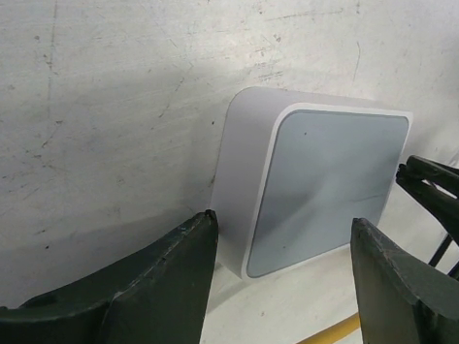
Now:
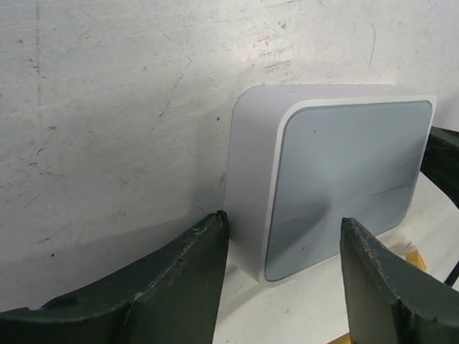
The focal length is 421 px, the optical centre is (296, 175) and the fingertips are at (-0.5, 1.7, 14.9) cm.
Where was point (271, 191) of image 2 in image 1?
[260, 190]
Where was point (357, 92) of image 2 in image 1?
[343, 102]
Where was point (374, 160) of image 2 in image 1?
[355, 169]
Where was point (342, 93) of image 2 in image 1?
[330, 102]
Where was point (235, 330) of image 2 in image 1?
[211, 331]
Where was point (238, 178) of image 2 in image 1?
[228, 178]
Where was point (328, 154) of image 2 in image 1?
[315, 161]
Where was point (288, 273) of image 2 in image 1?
[269, 270]
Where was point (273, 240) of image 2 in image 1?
[257, 239]
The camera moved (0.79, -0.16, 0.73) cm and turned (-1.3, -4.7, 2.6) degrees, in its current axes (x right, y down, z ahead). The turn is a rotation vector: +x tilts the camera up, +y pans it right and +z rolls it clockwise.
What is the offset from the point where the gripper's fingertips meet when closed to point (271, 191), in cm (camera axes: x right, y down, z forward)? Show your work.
In image 1: (260, 190)
Lens distortion: small
With the camera's turn undone = (260, 190) rotated by (1.3, 4.7, -2.6) degrees = (295, 181)
Shift in x = 295 - 271 = 24 px
Pixels from centre = 295 - 296 = -1 px
Depth = (focal length * move right - pixels from centre * move ahead) / shift = (421 * 0.79 - (-1) * 0.73) / 24 = (332.59 - (-0.73)) / 24 = 333.32 / 24 = 13.9 cm
Right of the camera = (x - centre x) * depth / focal length = (271 - 296) * 13.9 / 421 = -0.8 cm
Down from the camera = (y - centre y) * depth / focal length = (191 - 175) * 13.9 / 421 = 0.5 cm
Offset = (right, down, depth) - fingertips = (-0.8, 0.5, 13.9) - (-0.5, 1.7, 14.9) = (-0.3, -1.2, -1.0) cm
Between the fingers? maybe
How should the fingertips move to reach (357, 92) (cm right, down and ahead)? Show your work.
In image 1: (343, 102)
Lens distortion: small
With the camera's turn undone = (343, 102) rotated by (1.3, 4.7, -2.6) degrees = (375, 88)
Shift in x = 375 - 357 = 18 px
Pixels from centre = 375 - 296 = 79 px
Depth = (focal length * move right - pixels from centre * move ahead) / shift = (421 * 0.79 - 79 * 0.73) / 18 = (332.59 - 57.67) / 18 = 274.92 / 18 = 15.3 cm
Right of the camera = (x - centre x) * depth / focal length = (357 - 296) * 15.3 / 421 = 2.2 cm
Down from the camera = (y - centre y) * depth / focal length = (92 - 175) * 15.3 / 421 = -3.0 cm
Offset = (right, down, depth) - fingertips = (2.2, -3.0, 15.3) - (-0.5, 1.7, 14.9) = (2.7, -4.7, 0.4) cm
Between the fingers? no
